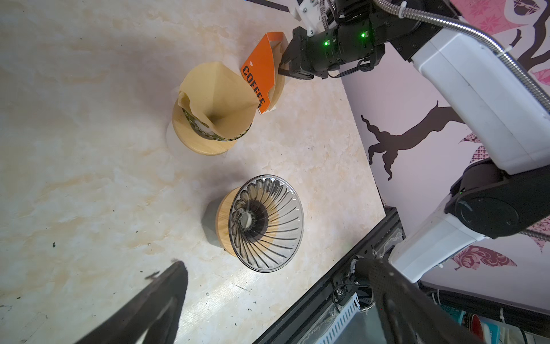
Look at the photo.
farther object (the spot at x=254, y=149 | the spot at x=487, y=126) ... the spot at x=254, y=149
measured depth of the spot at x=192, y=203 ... 34 cm
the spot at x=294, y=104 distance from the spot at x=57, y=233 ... 50 cm
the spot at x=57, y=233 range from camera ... 25 cm
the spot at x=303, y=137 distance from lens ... 53 cm
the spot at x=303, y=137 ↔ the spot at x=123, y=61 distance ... 40 cm
